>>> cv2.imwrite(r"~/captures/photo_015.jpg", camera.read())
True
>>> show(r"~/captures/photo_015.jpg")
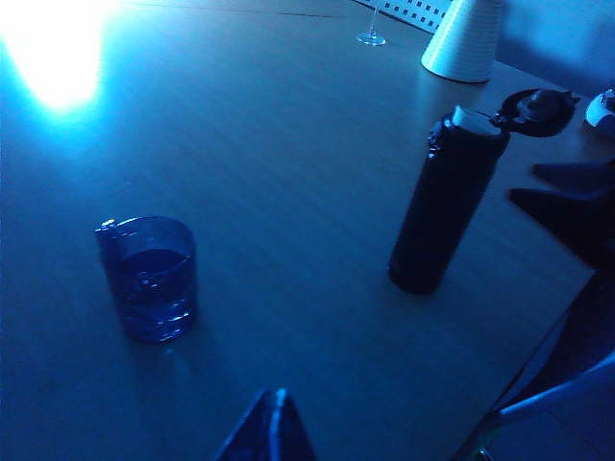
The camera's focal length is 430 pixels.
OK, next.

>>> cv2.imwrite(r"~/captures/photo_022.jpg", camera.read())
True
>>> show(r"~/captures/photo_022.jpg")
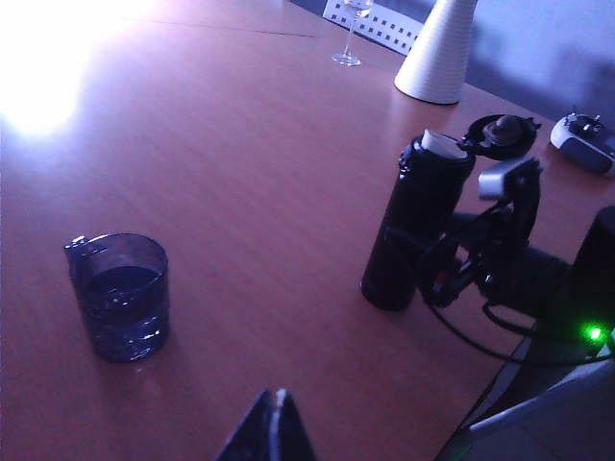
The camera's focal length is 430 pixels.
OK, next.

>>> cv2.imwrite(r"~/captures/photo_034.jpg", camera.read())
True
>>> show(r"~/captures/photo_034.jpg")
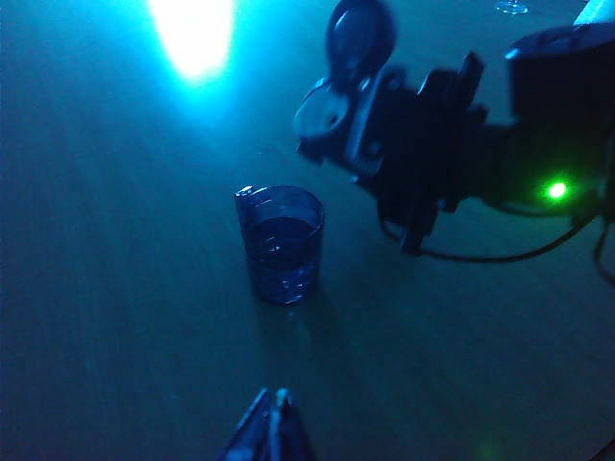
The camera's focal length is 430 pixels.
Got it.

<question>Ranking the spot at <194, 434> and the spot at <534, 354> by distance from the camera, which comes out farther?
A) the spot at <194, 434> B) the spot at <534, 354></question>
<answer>B) the spot at <534, 354></answer>
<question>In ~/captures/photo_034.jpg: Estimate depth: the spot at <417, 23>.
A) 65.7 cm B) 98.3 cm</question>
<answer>B) 98.3 cm</answer>
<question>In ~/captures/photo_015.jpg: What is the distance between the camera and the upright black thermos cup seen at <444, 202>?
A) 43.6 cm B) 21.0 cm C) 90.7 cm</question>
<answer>A) 43.6 cm</answer>
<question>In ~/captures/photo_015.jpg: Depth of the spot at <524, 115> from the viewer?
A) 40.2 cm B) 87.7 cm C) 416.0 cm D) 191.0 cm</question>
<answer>A) 40.2 cm</answer>
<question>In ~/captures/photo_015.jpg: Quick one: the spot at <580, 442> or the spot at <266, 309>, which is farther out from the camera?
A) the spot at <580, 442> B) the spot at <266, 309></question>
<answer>A) the spot at <580, 442></answer>
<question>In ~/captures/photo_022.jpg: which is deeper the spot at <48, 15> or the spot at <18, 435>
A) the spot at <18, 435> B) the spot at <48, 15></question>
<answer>B) the spot at <48, 15></answer>
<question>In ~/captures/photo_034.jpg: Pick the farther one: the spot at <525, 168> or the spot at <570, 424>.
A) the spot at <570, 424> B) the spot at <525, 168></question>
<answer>A) the spot at <570, 424></answer>
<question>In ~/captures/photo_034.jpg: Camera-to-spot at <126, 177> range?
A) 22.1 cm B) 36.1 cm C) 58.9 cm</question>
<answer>C) 58.9 cm</answer>
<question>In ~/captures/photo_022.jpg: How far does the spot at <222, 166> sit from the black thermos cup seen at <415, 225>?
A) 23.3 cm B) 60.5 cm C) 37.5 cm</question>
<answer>C) 37.5 cm</answer>
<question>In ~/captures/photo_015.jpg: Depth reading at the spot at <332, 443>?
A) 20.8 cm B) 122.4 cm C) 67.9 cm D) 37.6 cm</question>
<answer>D) 37.6 cm</answer>
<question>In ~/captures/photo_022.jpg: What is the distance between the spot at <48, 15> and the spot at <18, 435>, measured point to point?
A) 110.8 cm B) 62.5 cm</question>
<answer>A) 110.8 cm</answer>
